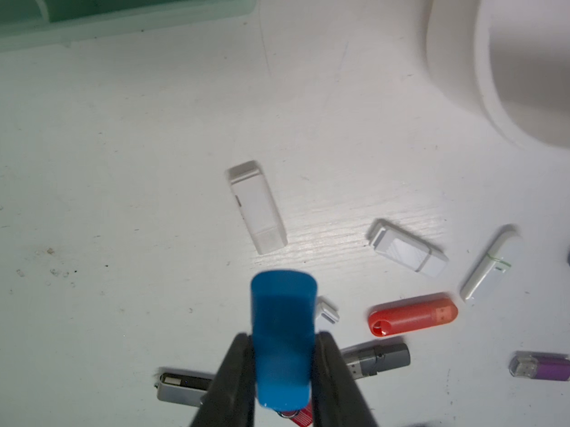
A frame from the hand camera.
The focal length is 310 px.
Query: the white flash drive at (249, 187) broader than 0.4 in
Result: yes
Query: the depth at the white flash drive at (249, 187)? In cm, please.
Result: Maybe 19 cm.
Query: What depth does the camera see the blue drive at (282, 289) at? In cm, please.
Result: Looks like 8 cm.
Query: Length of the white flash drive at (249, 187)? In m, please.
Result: 0.06 m, roughly.
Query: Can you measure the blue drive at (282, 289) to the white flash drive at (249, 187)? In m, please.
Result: 0.11 m or so.
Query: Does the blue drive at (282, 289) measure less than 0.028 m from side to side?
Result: yes
